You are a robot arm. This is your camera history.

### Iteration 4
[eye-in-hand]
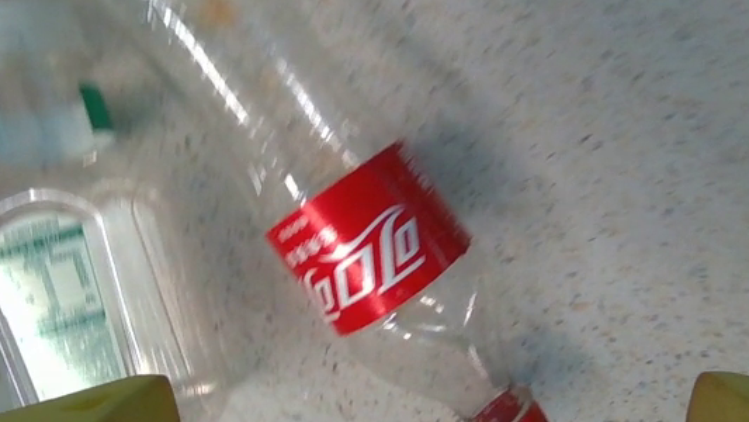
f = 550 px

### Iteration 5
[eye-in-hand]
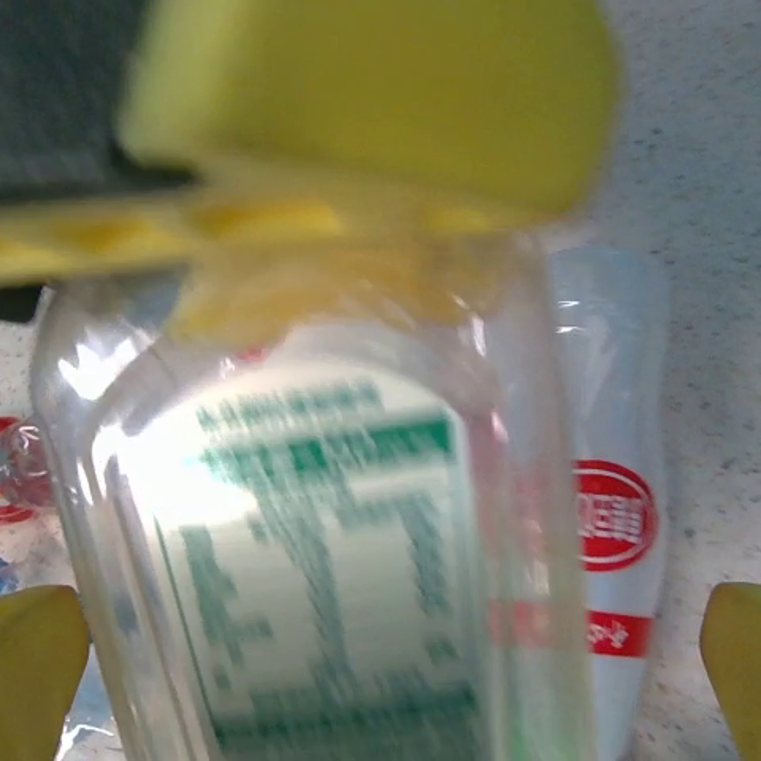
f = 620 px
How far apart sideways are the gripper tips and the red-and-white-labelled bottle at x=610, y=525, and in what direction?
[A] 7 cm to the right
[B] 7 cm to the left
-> [A] 7 cm to the right
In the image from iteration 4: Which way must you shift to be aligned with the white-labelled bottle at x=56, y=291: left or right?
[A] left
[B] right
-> [A] left
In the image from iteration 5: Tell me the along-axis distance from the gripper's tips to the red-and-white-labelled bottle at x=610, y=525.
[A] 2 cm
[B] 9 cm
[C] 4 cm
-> [B] 9 cm
